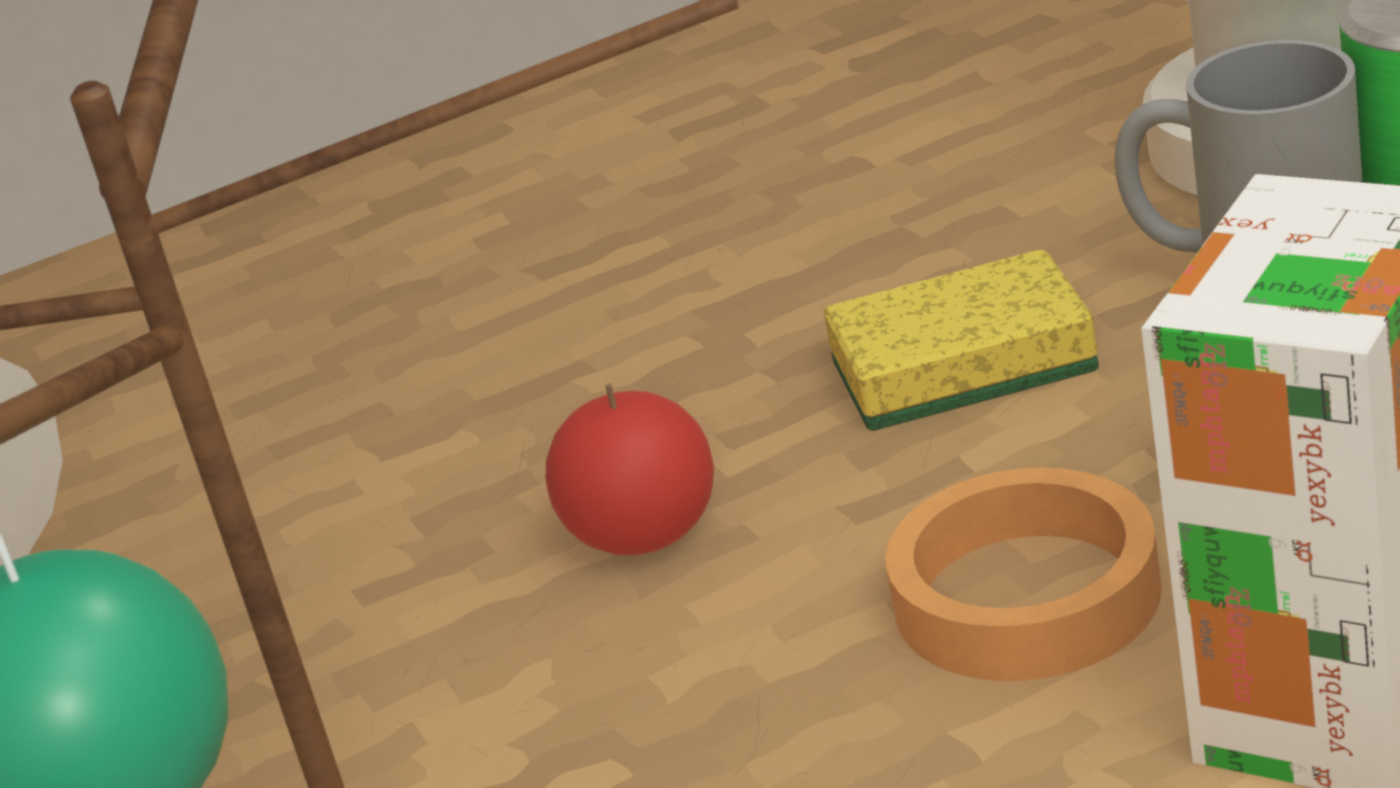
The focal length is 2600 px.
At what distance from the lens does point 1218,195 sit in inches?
40.78

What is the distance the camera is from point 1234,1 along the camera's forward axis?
1126 mm

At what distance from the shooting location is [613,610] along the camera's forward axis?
98.1cm

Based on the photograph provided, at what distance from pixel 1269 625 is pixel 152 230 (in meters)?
0.364

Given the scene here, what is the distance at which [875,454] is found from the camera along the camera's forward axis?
1038 mm

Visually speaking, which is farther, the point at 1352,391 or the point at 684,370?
the point at 684,370

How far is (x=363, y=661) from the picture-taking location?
0.984 m

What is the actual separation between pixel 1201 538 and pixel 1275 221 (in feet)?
0.328

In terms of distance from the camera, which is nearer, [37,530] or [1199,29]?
[37,530]

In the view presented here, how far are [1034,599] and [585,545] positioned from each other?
0.614 feet

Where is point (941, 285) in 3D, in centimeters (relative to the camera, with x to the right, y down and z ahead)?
(10.1, -4.5, 108.8)

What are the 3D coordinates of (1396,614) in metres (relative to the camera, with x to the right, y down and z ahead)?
(0.210, 0.067, 0.783)

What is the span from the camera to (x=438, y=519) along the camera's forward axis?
1059 mm

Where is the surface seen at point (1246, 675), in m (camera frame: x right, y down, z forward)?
(0.171, 0.088, 0.813)

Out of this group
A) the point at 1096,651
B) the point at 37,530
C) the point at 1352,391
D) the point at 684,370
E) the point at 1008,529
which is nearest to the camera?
the point at 1352,391

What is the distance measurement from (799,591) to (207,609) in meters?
0.243

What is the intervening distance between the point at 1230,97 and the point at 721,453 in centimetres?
25.5

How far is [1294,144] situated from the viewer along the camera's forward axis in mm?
1009

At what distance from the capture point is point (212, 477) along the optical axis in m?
0.679

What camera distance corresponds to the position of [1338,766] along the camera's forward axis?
32.05 inches

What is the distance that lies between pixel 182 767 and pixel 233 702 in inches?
17.33

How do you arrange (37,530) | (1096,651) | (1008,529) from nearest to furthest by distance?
(37,530) < (1096,651) < (1008,529)
